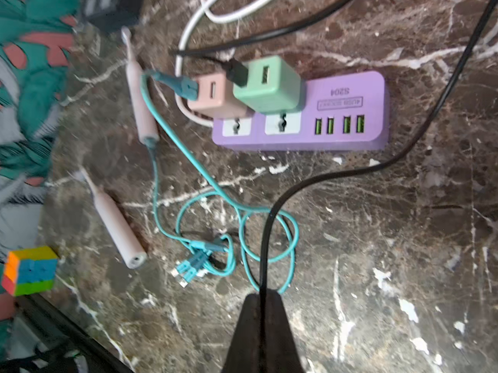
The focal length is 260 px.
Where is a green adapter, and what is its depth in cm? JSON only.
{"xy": [267, 85], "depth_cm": 17.8}
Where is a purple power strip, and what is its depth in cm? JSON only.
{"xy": [300, 116], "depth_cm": 21.1}
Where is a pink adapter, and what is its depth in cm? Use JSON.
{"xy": [213, 97], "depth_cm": 20.3}
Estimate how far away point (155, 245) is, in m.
0.33
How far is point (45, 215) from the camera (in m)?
0.52
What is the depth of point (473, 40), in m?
0.18
